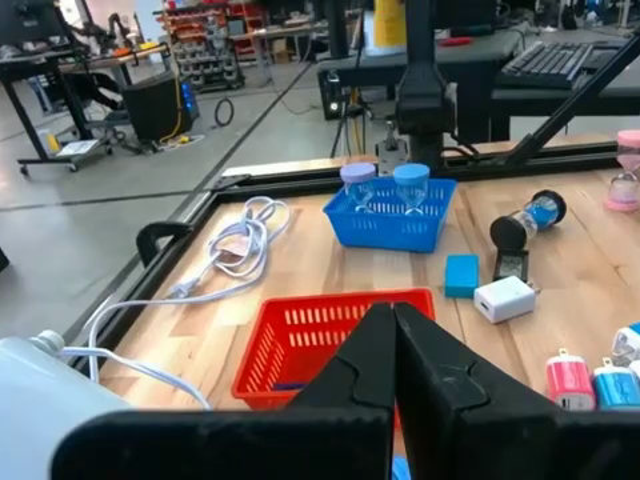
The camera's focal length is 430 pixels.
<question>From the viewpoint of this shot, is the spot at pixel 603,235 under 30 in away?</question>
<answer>yes</answer>
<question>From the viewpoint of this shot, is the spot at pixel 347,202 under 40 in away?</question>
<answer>yes</answer>
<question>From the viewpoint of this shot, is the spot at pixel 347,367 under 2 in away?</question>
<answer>no</answer>
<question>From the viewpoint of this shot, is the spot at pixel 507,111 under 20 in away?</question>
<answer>no</answer>
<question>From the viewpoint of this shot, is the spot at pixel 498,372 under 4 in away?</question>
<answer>yes</answer>
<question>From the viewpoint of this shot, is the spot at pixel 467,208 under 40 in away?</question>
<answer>yes</answer>
